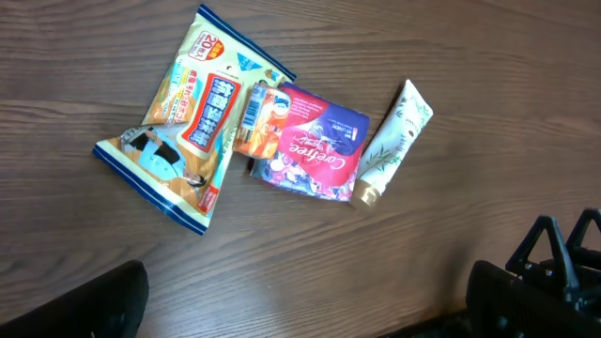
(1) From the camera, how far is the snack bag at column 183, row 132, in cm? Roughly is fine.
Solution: 34
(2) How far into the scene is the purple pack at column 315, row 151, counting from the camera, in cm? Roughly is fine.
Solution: 37
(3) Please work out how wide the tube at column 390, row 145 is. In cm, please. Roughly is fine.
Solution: 5
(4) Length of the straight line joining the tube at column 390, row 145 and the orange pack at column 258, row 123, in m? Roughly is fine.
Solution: 0.22
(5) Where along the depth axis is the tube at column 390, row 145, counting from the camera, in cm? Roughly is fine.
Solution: 44
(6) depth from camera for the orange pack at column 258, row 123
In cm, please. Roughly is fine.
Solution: 31
